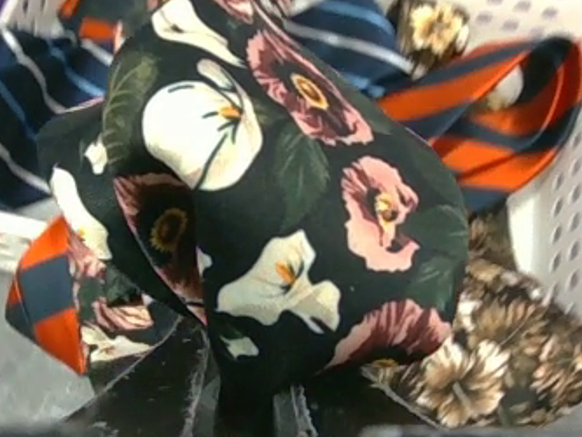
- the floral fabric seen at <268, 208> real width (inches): 1.9
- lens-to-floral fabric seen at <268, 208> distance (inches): 3.5
